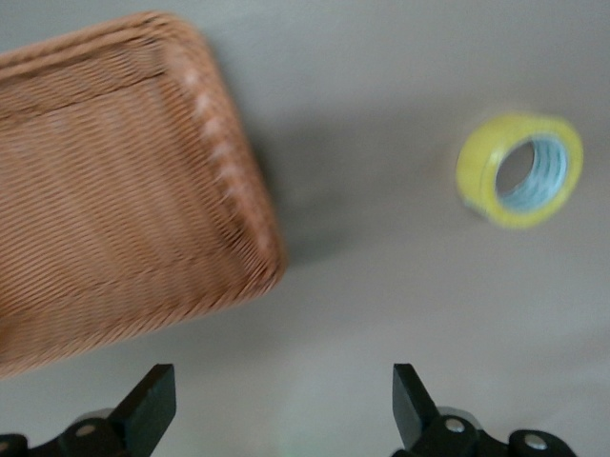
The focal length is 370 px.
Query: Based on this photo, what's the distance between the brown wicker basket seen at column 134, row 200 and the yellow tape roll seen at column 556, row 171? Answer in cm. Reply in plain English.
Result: roughly 42.6 cm
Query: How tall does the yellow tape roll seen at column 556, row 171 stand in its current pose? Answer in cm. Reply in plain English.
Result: It's 4.7 cm tall.
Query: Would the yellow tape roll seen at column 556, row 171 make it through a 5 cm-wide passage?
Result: no
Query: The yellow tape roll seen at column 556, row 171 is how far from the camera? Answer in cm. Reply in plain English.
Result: Its depth is about 37.9 cm.
